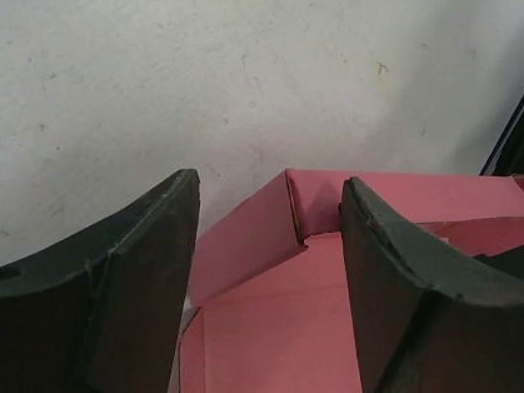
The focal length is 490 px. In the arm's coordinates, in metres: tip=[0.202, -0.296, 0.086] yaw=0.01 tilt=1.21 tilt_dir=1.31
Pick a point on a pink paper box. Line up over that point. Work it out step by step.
Pink paper box: at (268, 351)
Where the gripper would land: (267, 184)
Gap right in the picture: about 0.049 m
Gap up in the picture: about -0.064 m
Picture right, in the arm's axes = (cos(yaw), sin(yaw)) = (cos(0.01), sin(0.01)) = (1.000, 0.010)
Picture up, in the arm's axes = (-sin(yaw), cos(yaw)) = (-0.010, 1.000)
Move = gap right * picture right + gap up * picture up = 0.049 * (1.000, 0.010) + (-0.064) * (-0.010, 1.000) = (0.050, -0.064) m
New position = tip + move = (0.202, -0.296) + (0.050, -0.064) = (0.252, -0.360) m
Length of the move = sqrt(0.050^2 + (-0.064)^2) = 0.081 m
Lined up before moving (within 0.02 m)? 0.081 >= 0.02, so no
